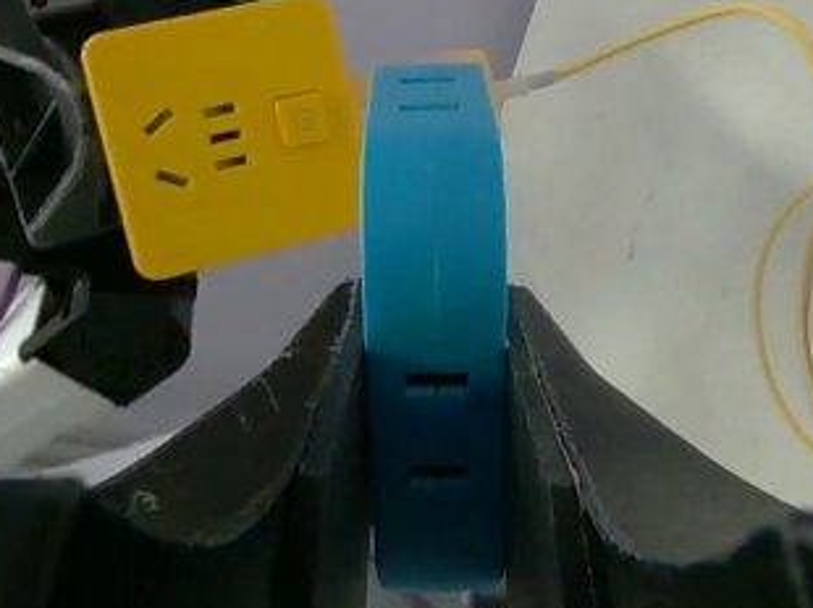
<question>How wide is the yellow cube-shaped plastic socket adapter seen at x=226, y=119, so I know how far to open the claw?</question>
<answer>5.8 centimeters</answer>
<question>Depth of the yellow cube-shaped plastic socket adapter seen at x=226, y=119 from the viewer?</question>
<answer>24.1 centimeters</answer>
